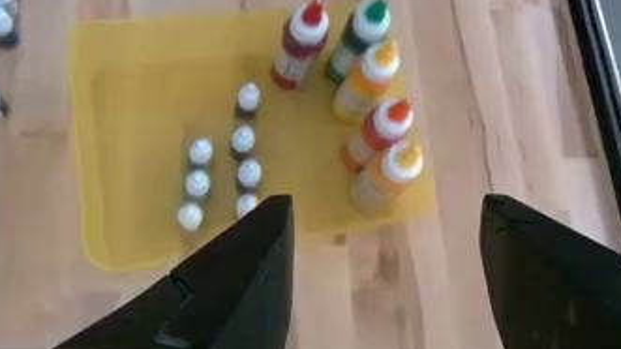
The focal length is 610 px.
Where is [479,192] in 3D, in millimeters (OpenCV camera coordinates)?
(154, 16, 551)

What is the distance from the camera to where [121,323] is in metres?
0.065

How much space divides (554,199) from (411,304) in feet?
0.577

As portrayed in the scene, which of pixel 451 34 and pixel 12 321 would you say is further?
pixel 451 34

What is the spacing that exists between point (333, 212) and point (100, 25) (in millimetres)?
235

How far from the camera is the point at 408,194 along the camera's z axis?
1.707 ft

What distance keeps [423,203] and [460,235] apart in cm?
5.2

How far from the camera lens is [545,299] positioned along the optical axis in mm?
86

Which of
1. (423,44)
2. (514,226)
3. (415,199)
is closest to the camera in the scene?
(514,226)

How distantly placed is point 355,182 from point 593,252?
43.0 centimetres

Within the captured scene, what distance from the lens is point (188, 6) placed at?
0.547 metres

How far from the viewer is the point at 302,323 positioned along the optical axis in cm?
48.9

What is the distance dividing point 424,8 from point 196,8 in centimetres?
22.4

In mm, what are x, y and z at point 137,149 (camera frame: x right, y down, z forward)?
(-139, -21, 501)

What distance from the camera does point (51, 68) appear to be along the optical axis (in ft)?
1.659

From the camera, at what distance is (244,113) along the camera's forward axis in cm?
52.7

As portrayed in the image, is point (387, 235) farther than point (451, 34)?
No

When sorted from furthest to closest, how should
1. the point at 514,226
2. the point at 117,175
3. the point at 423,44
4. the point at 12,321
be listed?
1. the point at 423,44
2. the point at 117,175
3. the point at 12,321
4. the point at 514,226

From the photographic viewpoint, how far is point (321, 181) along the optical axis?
0.525 metres

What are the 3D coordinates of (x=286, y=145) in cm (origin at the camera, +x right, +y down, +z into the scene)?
(-2.0, -2.6, 52.8)

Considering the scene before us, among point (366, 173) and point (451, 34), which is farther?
point (451, 34)

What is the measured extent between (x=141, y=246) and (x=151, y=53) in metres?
0.158

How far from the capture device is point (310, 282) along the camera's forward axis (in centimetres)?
50.0
